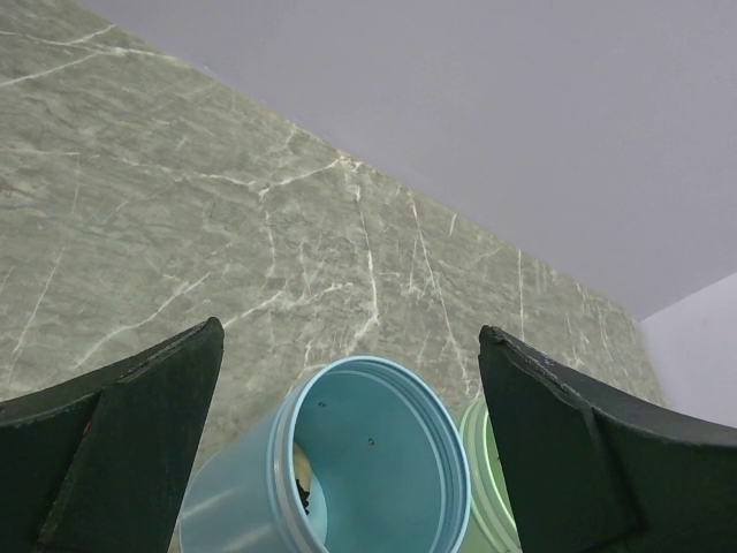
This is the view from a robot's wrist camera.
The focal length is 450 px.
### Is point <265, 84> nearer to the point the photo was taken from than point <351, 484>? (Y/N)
N

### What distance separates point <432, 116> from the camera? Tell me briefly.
Close to 60.2 cm.

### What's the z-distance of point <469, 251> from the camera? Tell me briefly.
Its depth is about 67.7 cm.

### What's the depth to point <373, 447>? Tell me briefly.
It's roughly 28.8 cm from the lens.

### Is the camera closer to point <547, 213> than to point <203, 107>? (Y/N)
N

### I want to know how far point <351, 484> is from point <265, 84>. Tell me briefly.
roughly 47.7 cm

